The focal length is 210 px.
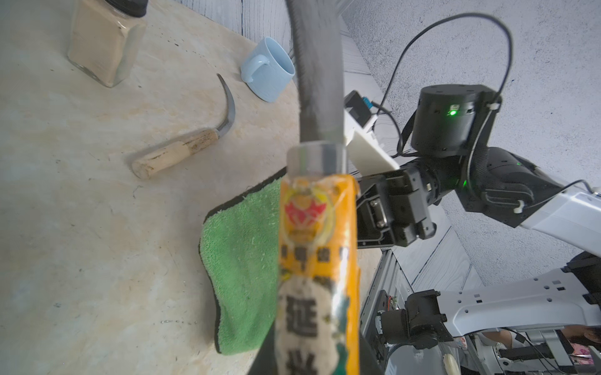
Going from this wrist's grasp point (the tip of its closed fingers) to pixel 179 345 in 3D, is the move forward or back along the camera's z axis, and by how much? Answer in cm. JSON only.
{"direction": "forward", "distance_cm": 10.9}

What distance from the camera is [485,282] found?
0.64 m

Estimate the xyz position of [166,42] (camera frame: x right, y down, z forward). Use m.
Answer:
(-0.233, -0.241, 0.345)

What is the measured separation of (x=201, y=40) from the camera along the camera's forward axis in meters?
0.41

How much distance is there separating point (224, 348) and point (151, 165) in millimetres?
195

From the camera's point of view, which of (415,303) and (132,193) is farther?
(415,303)

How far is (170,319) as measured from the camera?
0.21 m

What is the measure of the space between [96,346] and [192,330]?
2.86 inches

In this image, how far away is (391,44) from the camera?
23.41 inches

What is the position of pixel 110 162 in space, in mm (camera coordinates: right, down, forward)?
(-208, -36, 221)

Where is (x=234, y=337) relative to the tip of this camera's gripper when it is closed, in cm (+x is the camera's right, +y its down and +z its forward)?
(-6.9, 7.1, 10.1)

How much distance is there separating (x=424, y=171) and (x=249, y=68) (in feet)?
1.29

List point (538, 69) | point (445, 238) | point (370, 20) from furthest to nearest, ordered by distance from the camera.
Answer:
point (445, 238), point (370, 20), point (538, 69)

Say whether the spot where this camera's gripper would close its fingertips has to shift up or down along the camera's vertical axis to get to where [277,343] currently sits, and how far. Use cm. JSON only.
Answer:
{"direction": "up", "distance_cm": 1.9}

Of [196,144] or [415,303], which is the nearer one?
[196,144]

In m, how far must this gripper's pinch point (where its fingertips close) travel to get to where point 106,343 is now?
0.19

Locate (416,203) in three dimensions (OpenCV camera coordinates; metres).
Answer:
(0.095, 0.004, 0.184)

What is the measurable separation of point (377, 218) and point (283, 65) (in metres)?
0.45

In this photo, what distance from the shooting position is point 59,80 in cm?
21.4

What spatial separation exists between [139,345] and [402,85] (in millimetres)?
736

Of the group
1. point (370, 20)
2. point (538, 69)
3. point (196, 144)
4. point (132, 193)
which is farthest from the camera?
point (370, 20)

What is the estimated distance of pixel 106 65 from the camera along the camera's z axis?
0.736 feet

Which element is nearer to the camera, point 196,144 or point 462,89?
point 462,89

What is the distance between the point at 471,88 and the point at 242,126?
1.159ft

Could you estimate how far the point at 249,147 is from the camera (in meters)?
0.40

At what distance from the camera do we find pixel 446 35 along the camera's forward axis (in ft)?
1.75

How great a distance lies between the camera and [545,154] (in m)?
0.50
